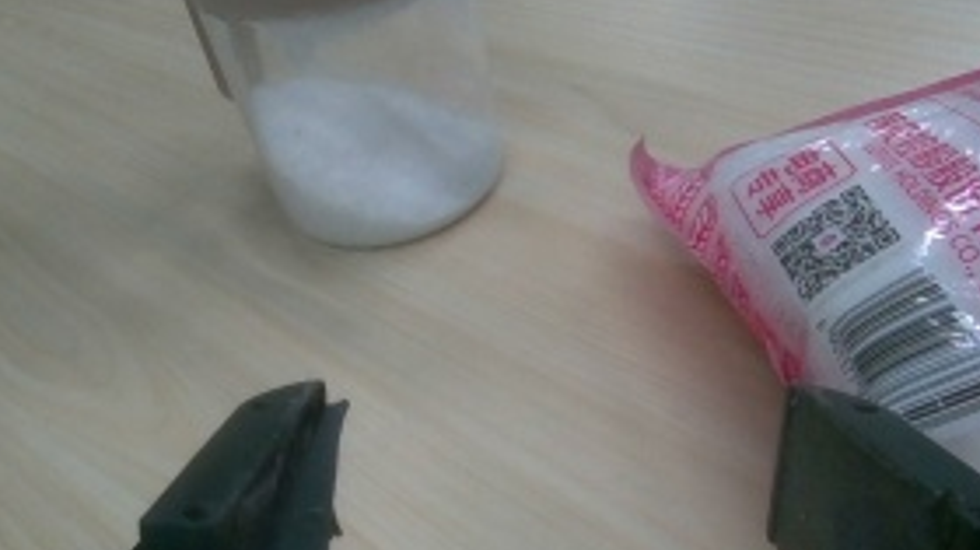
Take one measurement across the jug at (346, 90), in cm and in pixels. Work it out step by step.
Real span: about 7.2 cm
Edge pixels: (243, 109), (484, 65)
Apparent span = sqrt((484 - 243)^2 + (109 - 65)^2) = 245 px
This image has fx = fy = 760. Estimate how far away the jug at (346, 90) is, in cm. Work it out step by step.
Depth = focal length * real span / apparent span = 760 * 7.2 / 245 = 22.3 cm
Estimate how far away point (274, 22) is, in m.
0.19
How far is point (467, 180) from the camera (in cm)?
24.2
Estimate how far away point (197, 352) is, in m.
0.23
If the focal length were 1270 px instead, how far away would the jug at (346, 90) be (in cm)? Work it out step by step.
Depth = focal length * real span / apparent span = 1270 * 7.2 / 245 = 37.3 cm
